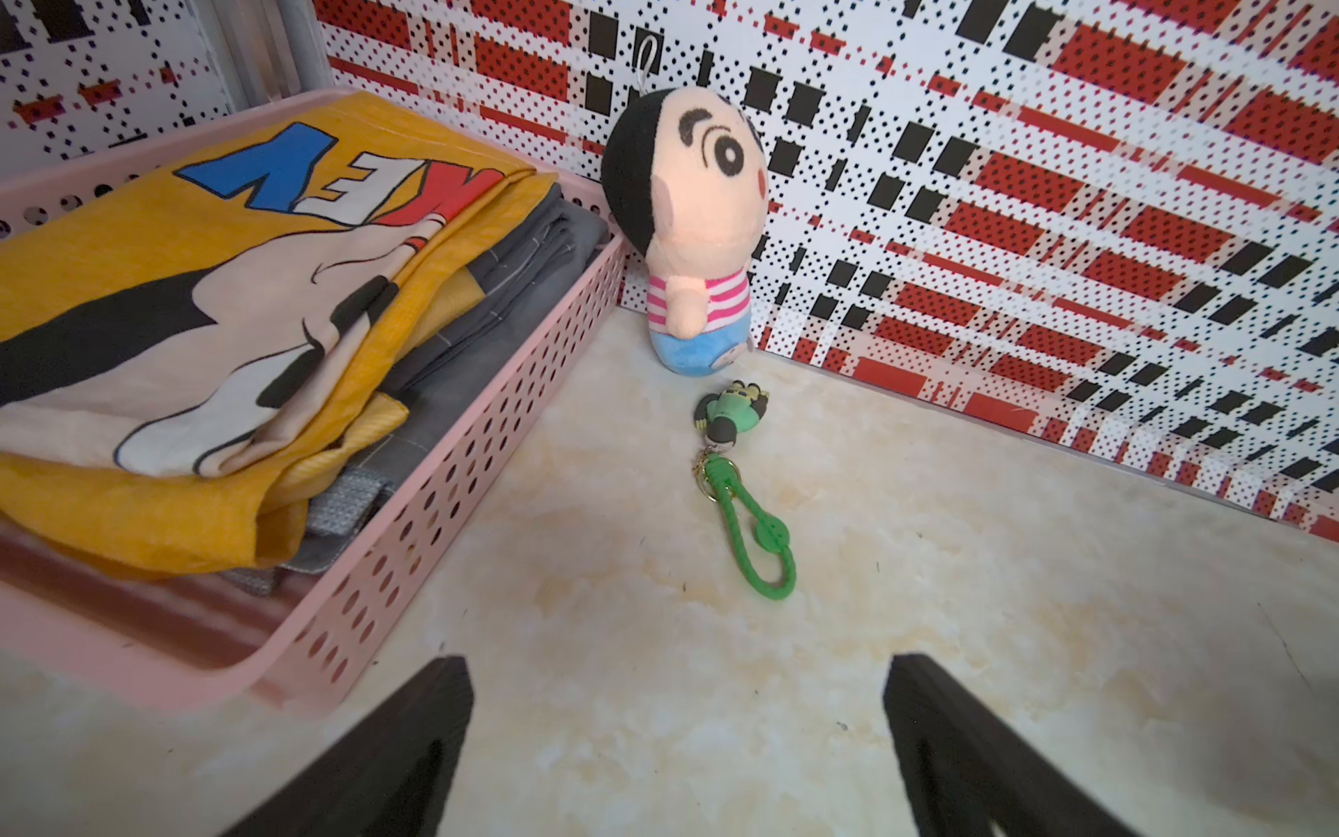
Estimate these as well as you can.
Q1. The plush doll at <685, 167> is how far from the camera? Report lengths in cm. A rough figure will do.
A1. Roughly 26 cm

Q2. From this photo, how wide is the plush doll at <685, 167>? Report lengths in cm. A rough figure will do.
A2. Roughly 9 cm

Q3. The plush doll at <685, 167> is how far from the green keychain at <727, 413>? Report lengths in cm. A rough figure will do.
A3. Roughly 15 cm

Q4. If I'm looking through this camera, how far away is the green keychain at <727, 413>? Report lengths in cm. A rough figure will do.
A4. Roughly 33 cm

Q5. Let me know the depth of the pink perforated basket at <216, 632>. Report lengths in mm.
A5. Roughly 198 mm

